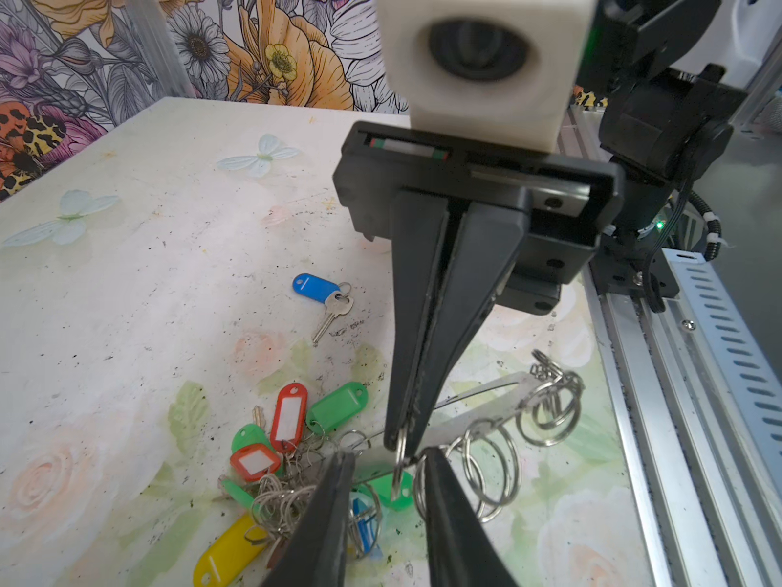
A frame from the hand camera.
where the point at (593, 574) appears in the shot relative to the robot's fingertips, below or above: Below.
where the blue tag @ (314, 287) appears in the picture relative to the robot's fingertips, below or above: Above.
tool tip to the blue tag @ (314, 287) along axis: 22.2 cm.
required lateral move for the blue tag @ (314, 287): Left.
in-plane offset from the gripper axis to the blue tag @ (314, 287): 6.8 cm to the left, 5.9 cm down.
